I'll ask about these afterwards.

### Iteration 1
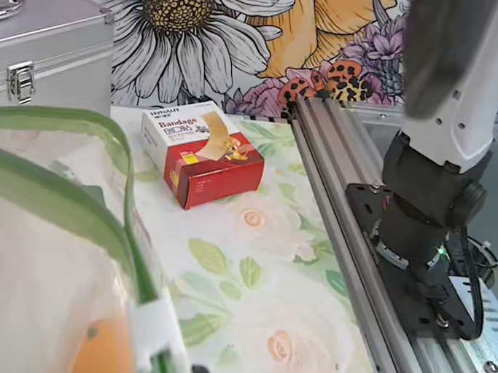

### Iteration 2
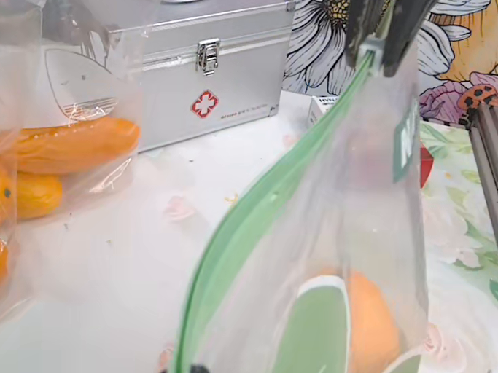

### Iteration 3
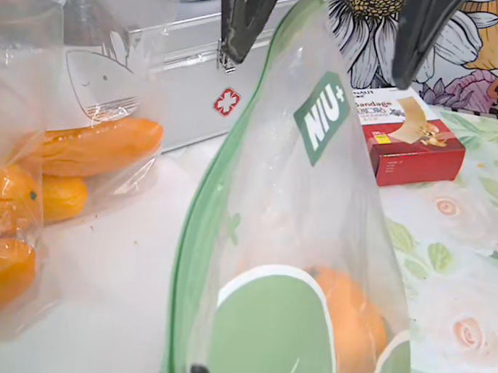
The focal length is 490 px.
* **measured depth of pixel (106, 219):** 52.6 centimeters
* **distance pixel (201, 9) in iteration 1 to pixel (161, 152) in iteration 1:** 23.8 centimeters
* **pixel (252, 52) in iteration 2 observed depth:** 61.4 centimeters
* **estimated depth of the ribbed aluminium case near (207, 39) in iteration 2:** 56.4 centimeters
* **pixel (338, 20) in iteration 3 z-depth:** 76.4 centimeters
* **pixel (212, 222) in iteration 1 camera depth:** 56.6 centimeters
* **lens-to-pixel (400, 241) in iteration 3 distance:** 54.2 centimeters
